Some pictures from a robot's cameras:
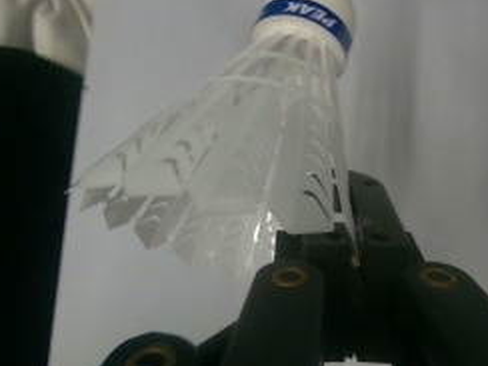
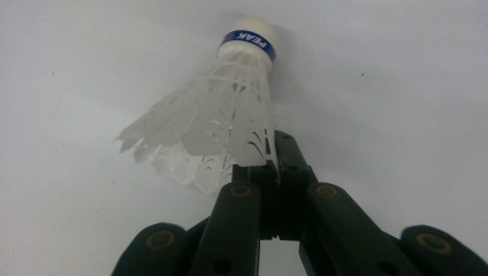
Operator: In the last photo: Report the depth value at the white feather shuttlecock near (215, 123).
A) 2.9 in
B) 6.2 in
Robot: A
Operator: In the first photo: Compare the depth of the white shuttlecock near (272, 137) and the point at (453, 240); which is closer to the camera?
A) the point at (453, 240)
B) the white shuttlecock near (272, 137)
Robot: B
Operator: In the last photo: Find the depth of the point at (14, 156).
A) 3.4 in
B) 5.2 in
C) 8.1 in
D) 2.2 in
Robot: B
